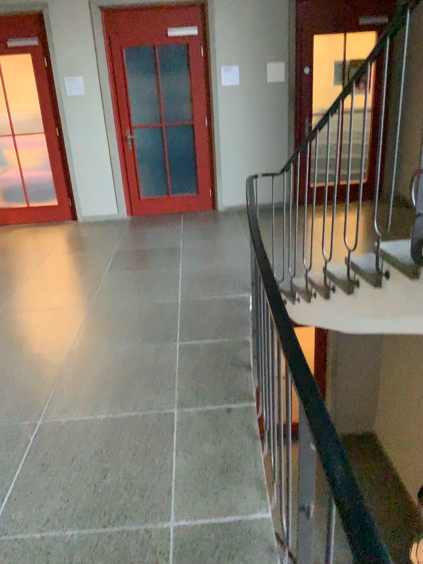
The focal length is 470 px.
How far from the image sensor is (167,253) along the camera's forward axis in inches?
187

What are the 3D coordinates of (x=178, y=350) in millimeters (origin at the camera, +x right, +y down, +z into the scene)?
(-205, 476, 2994)

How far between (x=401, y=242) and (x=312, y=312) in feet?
3.06

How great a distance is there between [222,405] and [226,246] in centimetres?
261

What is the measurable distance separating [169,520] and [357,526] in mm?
1296

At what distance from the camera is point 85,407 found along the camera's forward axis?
2479mm

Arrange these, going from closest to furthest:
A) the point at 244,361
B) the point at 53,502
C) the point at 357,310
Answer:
the point at 53,502, the point at 357,310, the point at 244,361

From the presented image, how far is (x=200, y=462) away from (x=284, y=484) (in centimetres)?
75

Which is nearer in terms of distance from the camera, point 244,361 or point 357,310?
point 357,310

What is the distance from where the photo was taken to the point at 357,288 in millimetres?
2453

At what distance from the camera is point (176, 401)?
8.18 ft

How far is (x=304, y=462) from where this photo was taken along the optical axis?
1.15 metres

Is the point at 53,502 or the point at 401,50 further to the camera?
the point at 53,502

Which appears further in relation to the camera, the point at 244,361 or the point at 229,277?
the point at 229,277

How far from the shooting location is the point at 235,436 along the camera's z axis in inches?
86.9

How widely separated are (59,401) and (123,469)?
2.22ft

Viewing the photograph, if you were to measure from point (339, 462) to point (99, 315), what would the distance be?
293 centimetres

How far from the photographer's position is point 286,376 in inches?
51.5

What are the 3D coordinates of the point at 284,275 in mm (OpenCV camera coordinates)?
(541, -3, 3443)

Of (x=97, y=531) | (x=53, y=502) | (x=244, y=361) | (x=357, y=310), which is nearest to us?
(x=97, y=531)

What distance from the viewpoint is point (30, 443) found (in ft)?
7.34

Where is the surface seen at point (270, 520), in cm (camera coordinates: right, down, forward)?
(20, 79, 152)

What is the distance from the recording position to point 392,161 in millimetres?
1896
